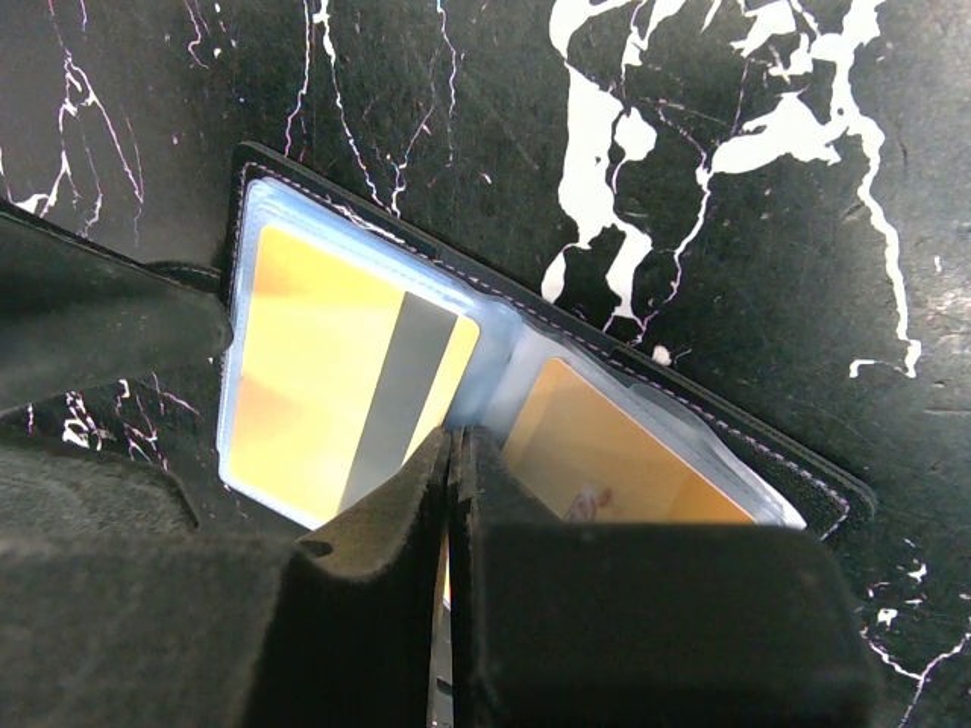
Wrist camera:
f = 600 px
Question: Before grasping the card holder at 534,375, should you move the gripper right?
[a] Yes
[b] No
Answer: [a] Yes

